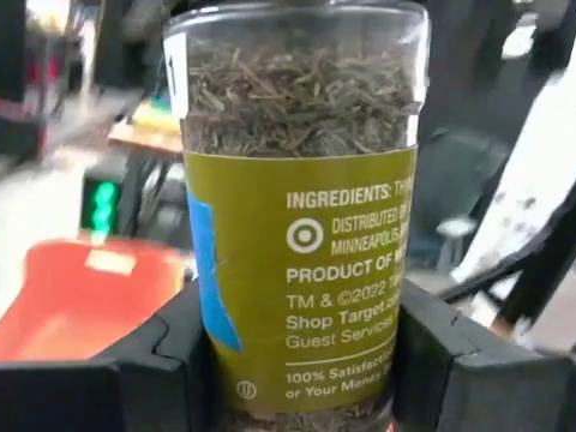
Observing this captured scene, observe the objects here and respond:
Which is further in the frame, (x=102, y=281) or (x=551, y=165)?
(x=551, y=165)

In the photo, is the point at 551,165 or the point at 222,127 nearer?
the point at 222,127

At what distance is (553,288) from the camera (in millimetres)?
632

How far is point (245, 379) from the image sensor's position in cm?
6.9

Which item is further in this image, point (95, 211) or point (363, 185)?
point (95, 211)

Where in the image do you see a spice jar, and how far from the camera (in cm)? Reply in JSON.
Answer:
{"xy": [295, 204], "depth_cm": 6.0}

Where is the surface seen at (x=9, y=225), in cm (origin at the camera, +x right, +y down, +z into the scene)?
(-160.0, 5.1, 210.2)

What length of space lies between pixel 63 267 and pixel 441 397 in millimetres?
516

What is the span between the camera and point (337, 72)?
5.7cm

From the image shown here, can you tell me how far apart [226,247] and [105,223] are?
221.8cm

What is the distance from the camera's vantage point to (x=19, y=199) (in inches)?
94.04

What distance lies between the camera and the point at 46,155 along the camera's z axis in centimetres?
318.0

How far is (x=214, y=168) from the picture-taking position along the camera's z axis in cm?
6.2

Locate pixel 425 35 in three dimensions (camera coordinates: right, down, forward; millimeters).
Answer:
(22, -29, 64)

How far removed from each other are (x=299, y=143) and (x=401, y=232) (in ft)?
0.086

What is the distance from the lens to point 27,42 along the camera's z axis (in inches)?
120.38

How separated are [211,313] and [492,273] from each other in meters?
0.654

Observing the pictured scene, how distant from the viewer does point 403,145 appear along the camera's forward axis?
0.215ft
